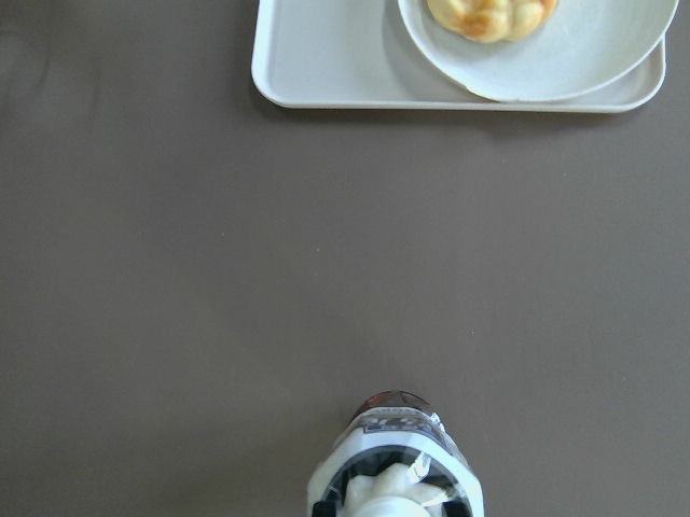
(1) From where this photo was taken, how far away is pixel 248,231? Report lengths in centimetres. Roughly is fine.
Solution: 39 cm, roughly.
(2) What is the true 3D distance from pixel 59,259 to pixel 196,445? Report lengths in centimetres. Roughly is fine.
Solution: Looks like 19 cm.
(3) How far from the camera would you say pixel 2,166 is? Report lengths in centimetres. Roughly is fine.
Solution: It's about 43 cm away.
